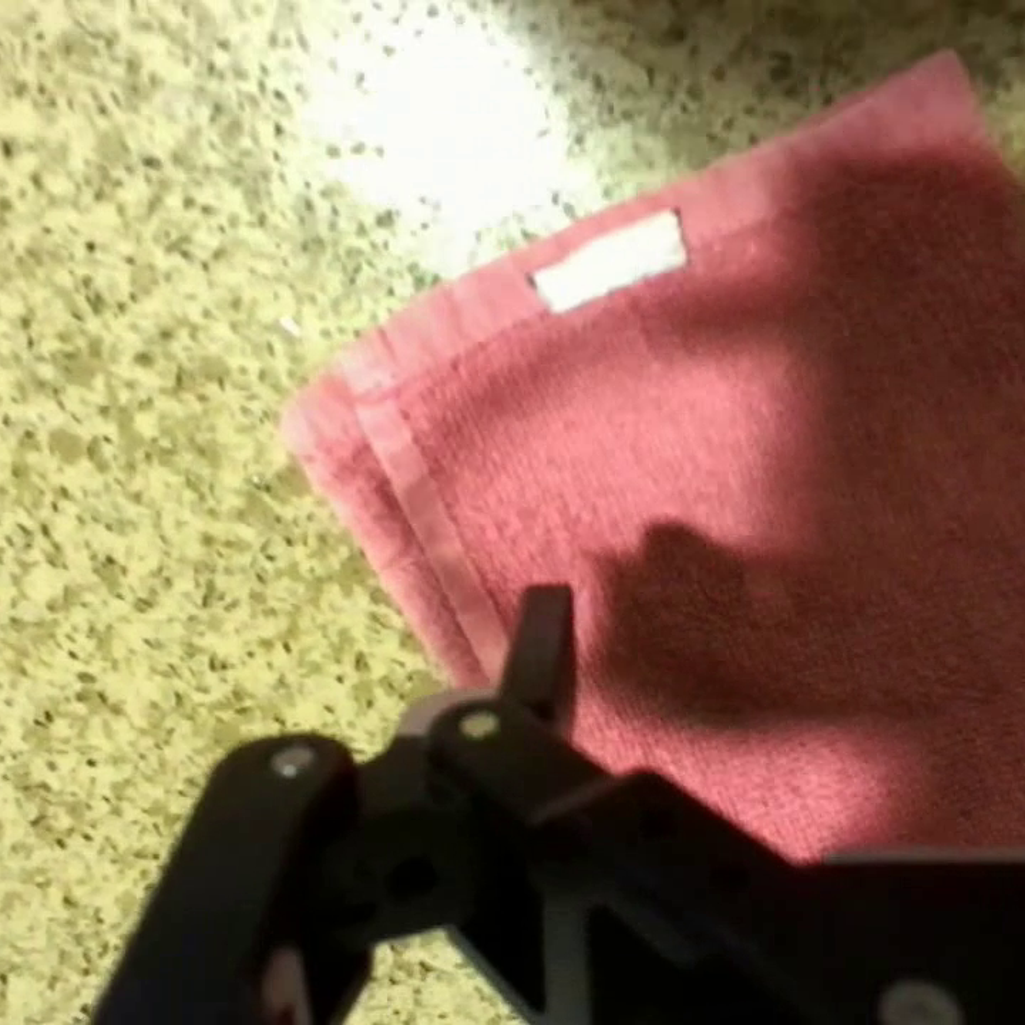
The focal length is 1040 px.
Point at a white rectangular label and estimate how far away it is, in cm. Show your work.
Position in the image: (612, 262)
Edge pixels: (535, 291), (682, 235)
Span in the image = √((682 - 535)² + (291 - 235)²) = 157 px
Actual span ≈ 3.0 cm
Distance = focal length × actual span / span in the image = 1040 × 3.0 / 157 = 19.9 cm
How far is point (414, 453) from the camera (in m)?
0.21
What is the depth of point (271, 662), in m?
0.24
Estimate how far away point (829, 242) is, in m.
0.20
